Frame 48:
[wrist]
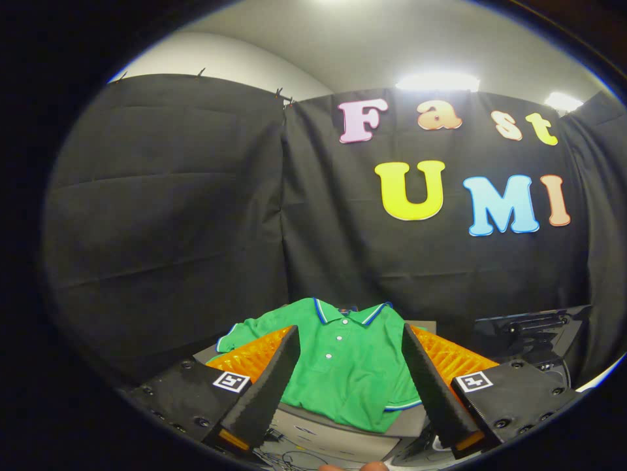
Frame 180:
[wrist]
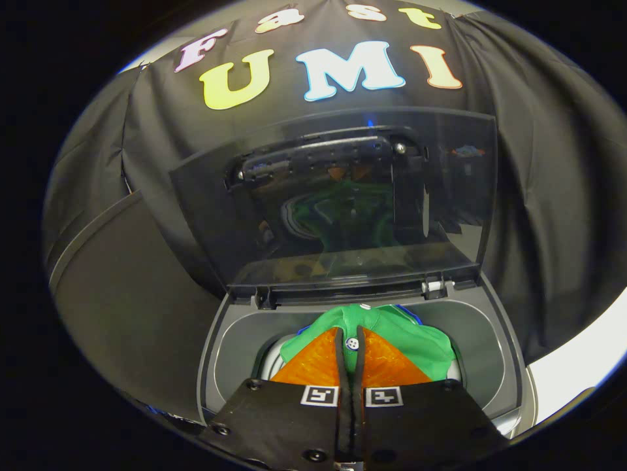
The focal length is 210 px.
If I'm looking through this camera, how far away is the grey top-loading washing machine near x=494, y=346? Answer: 12.4 cm.
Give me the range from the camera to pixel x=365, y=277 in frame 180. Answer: 23.6 cm.
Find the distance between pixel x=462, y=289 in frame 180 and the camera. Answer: 19.8 cm.
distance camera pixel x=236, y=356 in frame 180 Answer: 23.8 cm.
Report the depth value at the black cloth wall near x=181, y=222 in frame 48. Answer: 66.5 cm.
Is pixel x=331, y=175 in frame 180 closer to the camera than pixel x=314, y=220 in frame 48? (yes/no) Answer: Yes.
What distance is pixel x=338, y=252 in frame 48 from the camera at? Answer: 96.2 cm.
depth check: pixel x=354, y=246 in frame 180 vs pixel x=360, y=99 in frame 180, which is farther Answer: Pixel x=360, y=99 in frame 180.
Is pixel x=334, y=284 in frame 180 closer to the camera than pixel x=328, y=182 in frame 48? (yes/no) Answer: Yes.
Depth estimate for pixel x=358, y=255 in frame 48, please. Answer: 94.4 cm.
